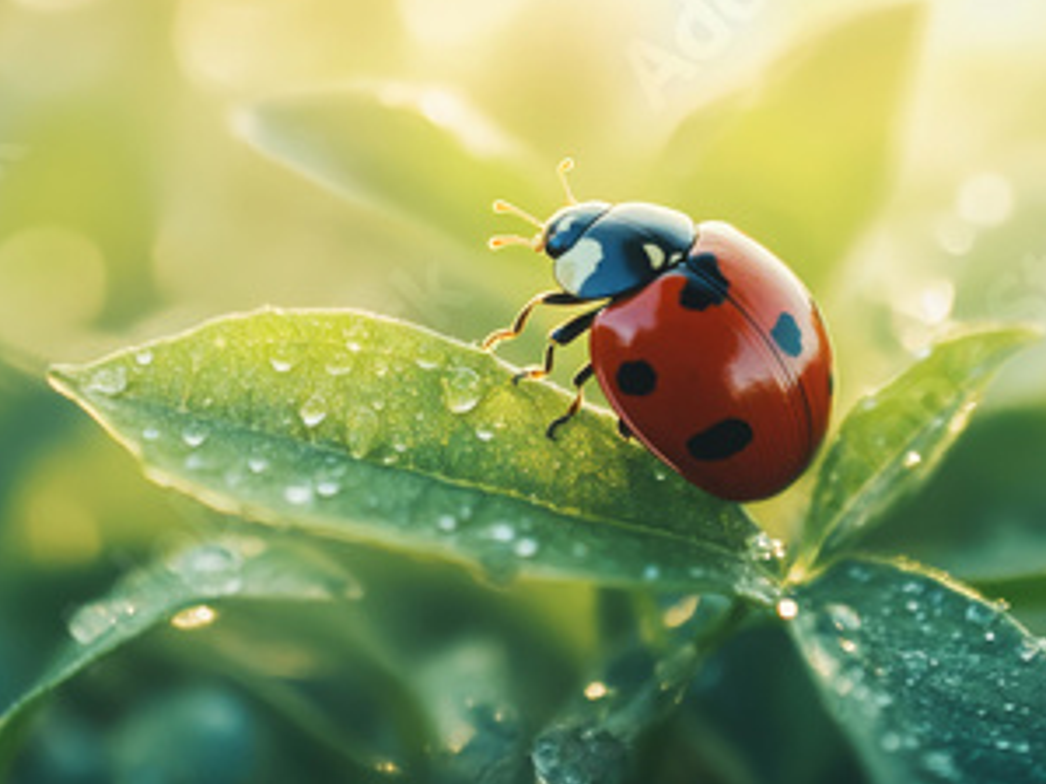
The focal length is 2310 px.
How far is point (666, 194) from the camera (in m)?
0.05
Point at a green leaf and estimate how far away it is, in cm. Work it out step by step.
Position in the image: (411, 453)
Edges: (61, 369), (746, 544)
Apparent span = sqrt((746 - 61)^2 + (544 - 369)^2) = 707 px
True span ≈ 1.4 cm
Depth = focal length * true span / apparent span = 2310 * 1.4 / 707 = 4.6 cm
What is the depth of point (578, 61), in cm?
6.5
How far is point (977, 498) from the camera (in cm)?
5.4
